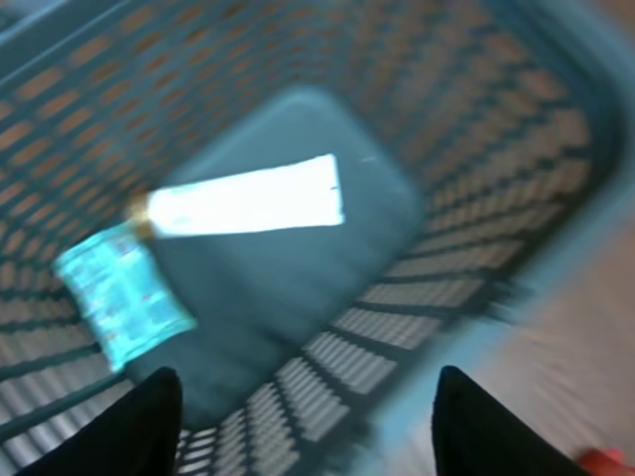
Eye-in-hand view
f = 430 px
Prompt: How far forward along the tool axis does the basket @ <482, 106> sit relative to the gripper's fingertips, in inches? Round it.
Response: approx. 10 in

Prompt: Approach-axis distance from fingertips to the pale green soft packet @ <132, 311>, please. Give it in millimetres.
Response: approx. 276 mm

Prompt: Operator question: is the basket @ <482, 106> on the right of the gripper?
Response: yes

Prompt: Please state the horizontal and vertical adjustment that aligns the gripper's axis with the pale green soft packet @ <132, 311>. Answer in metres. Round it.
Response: 0.17 m to the left, then 0.18 m down

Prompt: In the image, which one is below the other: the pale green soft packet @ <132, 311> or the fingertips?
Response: the fingertips

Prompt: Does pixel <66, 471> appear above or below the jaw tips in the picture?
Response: below

